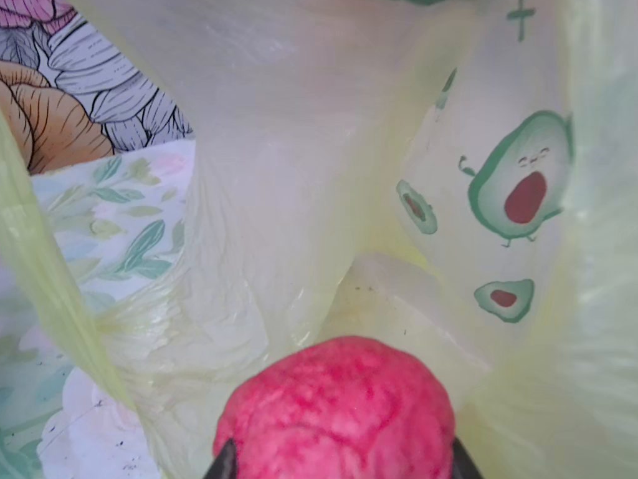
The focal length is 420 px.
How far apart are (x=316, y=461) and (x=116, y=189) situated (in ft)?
1.540

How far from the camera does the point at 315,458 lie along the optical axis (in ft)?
0.233

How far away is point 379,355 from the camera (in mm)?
88

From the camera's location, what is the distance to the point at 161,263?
40.8 cm

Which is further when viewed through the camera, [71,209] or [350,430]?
[71,209]

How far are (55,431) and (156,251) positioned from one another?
0.159m

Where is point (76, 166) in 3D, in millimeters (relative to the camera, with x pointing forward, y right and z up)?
(499, -278, 79)

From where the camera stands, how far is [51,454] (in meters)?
0.300

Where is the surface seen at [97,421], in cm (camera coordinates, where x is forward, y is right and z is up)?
(31.4, -15.7, -12.0)

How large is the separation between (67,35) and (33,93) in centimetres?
7.6

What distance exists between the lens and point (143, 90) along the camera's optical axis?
53.5 cm

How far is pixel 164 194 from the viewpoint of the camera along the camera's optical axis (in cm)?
47.2

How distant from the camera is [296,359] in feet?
0.295

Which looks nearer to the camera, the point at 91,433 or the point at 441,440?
the point at 441,440

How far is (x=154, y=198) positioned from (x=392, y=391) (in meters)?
0.438

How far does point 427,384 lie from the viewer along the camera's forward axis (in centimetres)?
8.4

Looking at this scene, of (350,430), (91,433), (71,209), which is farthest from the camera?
(71,209)

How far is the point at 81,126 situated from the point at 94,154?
39 millimetres

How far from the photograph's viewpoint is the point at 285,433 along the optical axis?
0.075 m

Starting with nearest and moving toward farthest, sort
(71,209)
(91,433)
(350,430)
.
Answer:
(350,430) < (91,433) < (71,209)

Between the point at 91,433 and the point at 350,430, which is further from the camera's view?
the point at 91,433

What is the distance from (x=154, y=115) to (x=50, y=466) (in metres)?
0.398

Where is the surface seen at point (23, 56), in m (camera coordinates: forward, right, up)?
(0.460, -0.312, 0.184)
